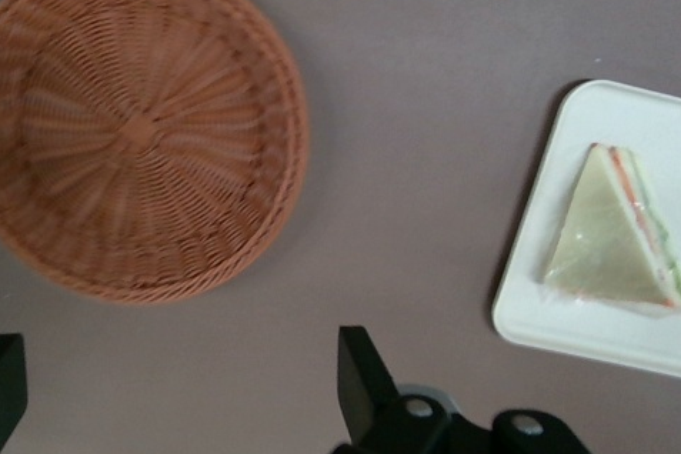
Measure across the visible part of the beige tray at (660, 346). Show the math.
True size ≈ 27.0 cm
Opposite edges: (601, 360), (656, 93)
Apparent size = √((656 − 601)² + (360 − 93)²) = 273 px
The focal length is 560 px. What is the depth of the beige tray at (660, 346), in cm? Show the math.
Distance = focal length × true size ÷ apparent size = 560 × 27.0 ÷ 273 = 55.4 cm
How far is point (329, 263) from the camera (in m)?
0.536
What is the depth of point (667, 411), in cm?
56.9
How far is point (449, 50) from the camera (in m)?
0.497
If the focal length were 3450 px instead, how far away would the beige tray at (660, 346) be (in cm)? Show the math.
Distance = focal length × true size ÷ apparent size = 3450 × 27.0 ÷ 273 = 341.2 cm
